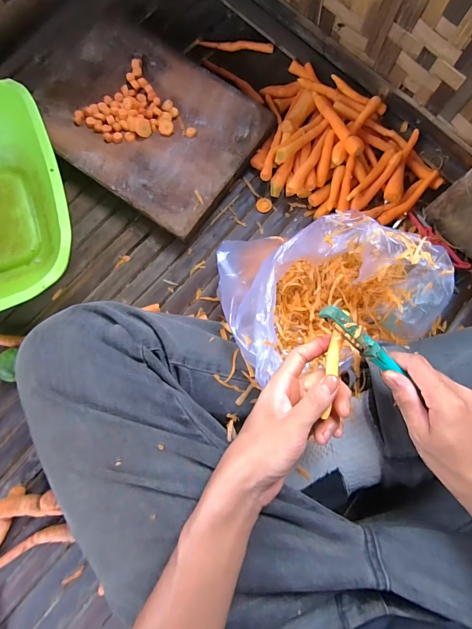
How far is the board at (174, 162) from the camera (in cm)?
49.1
